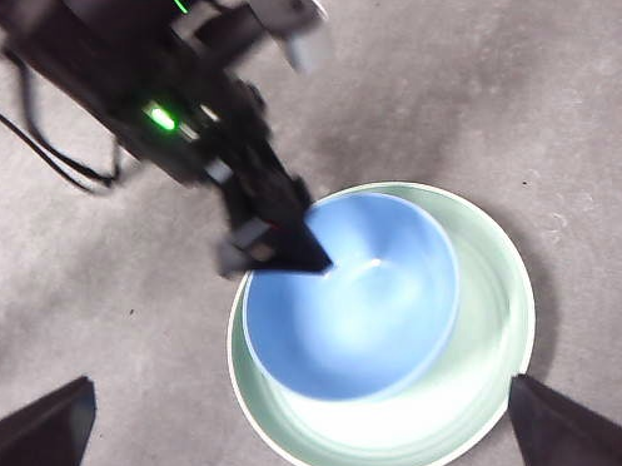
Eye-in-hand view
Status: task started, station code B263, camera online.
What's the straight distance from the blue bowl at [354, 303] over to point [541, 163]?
15.9 centimetres
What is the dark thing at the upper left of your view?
A black robot arm with a gripper.
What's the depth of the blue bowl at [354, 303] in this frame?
It's roughly 38.8 centimetres from the lens.
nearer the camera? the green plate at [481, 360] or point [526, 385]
Should be point [526, 385].
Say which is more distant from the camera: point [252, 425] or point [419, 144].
The farther one is point [419, 144].
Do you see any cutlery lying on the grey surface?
No, none in view.
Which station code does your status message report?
B263
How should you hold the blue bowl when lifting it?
Grip it gently by the rim.
